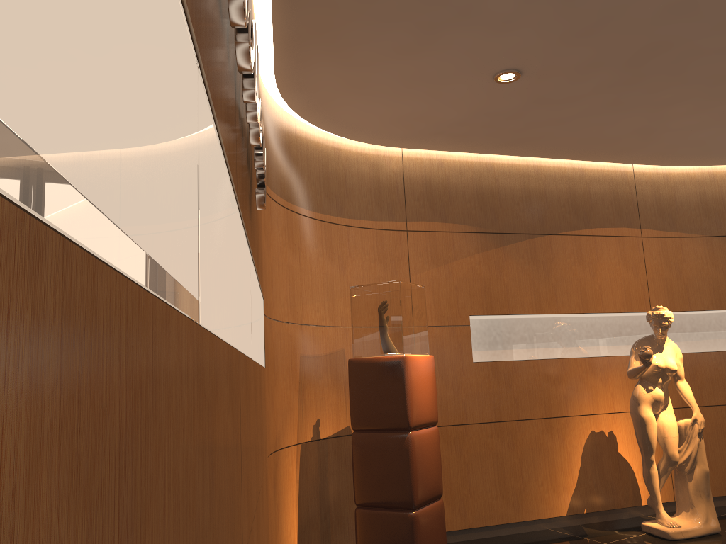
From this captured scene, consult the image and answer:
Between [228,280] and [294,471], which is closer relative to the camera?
[228,280]

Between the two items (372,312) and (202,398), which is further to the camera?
(372,312)

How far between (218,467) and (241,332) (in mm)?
740

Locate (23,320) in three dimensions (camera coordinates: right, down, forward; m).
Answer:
(-0.15, 0.02, 0.28)

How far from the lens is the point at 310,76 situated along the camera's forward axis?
408 centimetres

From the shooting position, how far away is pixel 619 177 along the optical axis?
6.24 m

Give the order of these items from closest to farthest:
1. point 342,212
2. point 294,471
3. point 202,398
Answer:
point 202,398
point 294,471
point 342,212

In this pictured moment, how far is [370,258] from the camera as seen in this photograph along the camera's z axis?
5.24 m

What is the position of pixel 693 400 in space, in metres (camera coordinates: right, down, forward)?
(2.72, 1.06, 5.18)

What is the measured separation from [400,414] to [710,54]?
307 centimetres

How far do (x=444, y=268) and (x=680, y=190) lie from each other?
280 cm

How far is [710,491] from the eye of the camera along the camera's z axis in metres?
5.08

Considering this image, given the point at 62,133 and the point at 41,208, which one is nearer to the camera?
the point at 41,208

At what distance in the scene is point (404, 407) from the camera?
160 inches

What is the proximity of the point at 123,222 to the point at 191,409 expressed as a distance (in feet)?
1.15

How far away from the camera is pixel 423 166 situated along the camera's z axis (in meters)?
5.60

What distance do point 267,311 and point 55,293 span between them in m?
3.67

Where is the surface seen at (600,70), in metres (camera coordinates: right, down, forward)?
(1.59, -1.35, 4.20)

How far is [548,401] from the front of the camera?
557 cm

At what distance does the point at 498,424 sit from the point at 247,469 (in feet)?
13.0

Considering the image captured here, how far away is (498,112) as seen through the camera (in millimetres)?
4811

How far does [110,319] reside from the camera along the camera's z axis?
0.42 meters

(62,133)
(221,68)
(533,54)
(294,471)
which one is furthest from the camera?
(294,471)
